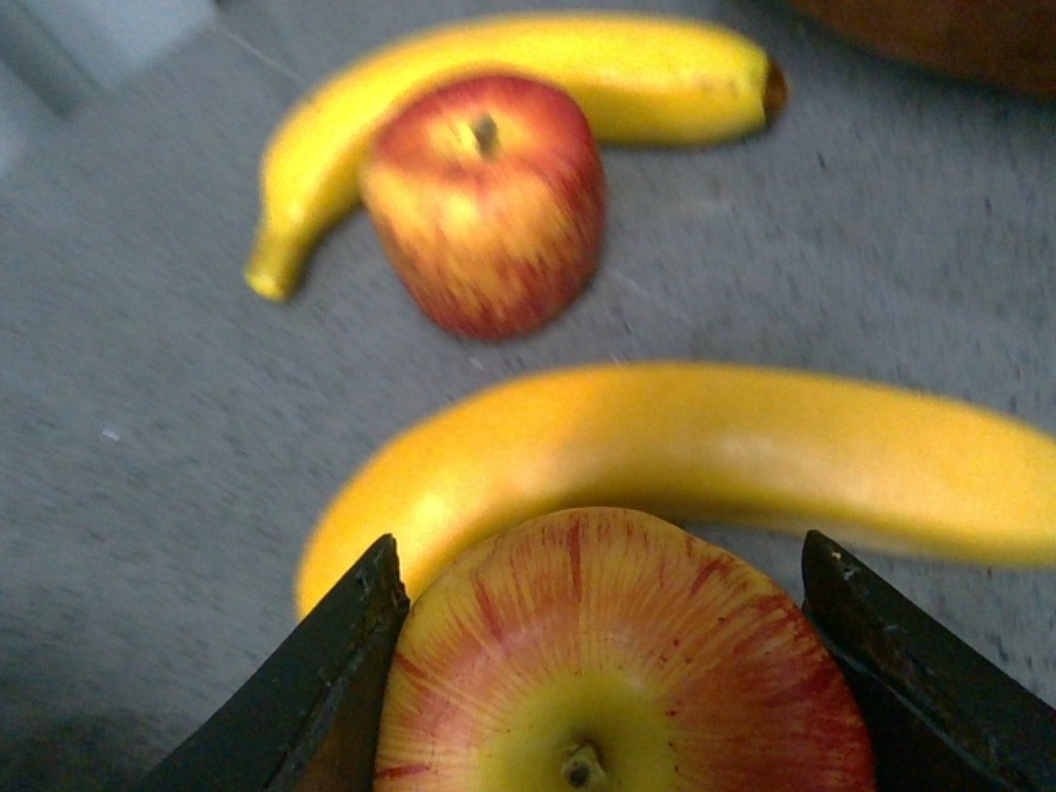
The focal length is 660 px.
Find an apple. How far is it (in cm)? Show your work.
Pixel: (619, 662)
Edges: (396, 650), (825, 650)
Apparent span = 825 - 396 = 429 px
Actual span ≈ 5.2 cm
Depth = focal length · actual span / apparent span = 660 · 5.2 / 429 = 8.0 cm
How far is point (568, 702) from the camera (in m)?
0.076
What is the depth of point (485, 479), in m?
0.154
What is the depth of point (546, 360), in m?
0.206
